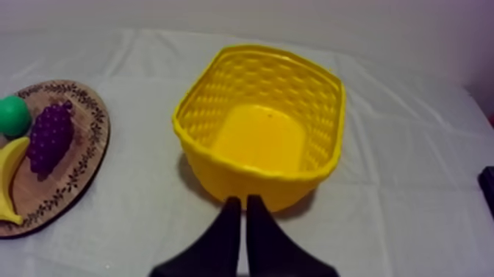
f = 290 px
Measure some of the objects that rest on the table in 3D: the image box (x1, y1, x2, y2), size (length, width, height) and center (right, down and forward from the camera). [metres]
- yellow plastic basket: [173, 46, 346, 211], [0.221, 0.180, 0.104], [0.021, -0.015, 0.366] m

